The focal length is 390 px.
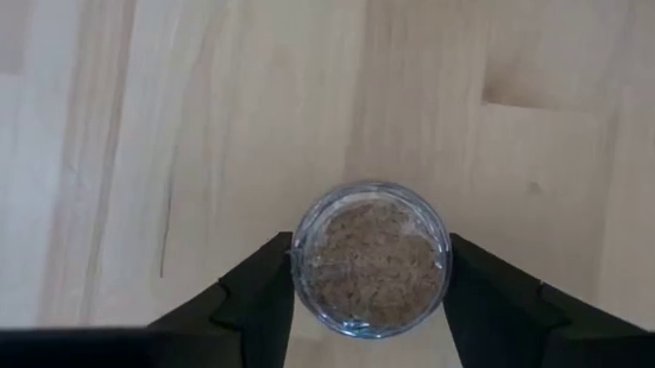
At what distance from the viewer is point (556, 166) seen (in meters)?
0.137

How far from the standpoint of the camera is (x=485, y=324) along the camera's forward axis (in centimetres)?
7.7

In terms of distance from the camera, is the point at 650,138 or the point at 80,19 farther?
the point at 80,19

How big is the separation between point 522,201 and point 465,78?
0.049 m

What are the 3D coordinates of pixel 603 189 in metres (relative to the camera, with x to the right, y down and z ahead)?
(0.098, 0.002, 0.134)

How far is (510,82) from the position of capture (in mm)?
139

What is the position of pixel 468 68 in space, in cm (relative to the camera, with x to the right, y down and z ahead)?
(5.2, -4.3, 14.1)

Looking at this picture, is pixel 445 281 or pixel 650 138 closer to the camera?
pixel 445 281

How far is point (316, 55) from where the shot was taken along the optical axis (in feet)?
0.488

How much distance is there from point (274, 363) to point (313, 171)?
79mm

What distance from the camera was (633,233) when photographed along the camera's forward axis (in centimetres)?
13.3

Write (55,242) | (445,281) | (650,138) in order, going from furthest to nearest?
(55,242), (650,138), (445,281)

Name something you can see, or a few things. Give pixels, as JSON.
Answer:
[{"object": "small round glass jar", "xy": [370, 259]}]

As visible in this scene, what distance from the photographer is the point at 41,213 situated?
163mm

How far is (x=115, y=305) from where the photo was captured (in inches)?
6.19

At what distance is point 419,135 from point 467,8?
0.050 m

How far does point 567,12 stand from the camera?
0.450 feet

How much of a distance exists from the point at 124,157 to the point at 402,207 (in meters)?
0.123
